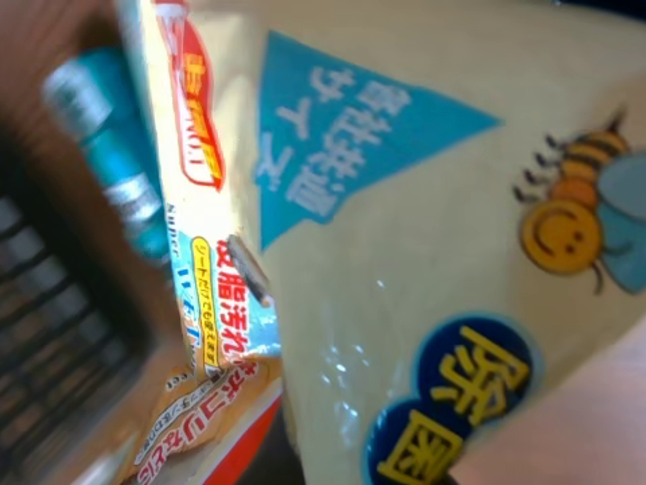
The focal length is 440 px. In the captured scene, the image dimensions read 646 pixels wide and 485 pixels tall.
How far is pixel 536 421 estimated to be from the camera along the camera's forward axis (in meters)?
0.220

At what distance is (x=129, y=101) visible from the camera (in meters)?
0.245

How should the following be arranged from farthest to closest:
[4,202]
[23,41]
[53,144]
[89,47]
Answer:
[4,202] → [53,144] → [23,41] → [89,47]

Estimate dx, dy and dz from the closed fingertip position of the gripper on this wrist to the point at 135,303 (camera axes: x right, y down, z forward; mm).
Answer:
(-214, 35, 402)

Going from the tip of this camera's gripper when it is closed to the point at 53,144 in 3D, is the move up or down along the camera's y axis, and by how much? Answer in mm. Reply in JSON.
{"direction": "up", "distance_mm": 125}

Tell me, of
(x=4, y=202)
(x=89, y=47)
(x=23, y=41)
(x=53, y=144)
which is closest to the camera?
(x=89, y=47)

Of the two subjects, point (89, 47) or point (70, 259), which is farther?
point (70, 259)

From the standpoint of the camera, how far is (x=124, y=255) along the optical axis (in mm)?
449

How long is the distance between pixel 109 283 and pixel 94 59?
1.020 feet

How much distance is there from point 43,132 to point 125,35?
213 mm

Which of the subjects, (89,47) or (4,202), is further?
(4,202)

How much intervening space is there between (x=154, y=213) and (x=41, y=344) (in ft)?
0.851

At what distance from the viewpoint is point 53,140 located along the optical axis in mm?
398

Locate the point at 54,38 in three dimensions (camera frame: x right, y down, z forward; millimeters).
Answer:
(-183, -139, 297)

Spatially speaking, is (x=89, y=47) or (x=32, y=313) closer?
(x=89, y=47)

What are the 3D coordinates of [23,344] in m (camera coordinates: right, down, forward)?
(-0.286, 0.097, 0.418)

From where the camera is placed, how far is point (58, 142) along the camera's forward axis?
1.290 ft

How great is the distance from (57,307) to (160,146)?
306 millimetres

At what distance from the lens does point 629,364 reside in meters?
0.170

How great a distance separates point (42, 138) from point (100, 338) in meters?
0.209

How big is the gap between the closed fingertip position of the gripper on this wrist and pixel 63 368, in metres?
0.437

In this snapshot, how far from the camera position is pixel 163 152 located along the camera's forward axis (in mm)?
230

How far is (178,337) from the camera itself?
0.493 meters

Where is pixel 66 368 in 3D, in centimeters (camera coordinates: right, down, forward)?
(-25.6, 12.6, 43.7)

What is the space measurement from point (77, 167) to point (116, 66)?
0.645ft

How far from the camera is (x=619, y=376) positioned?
176 mm
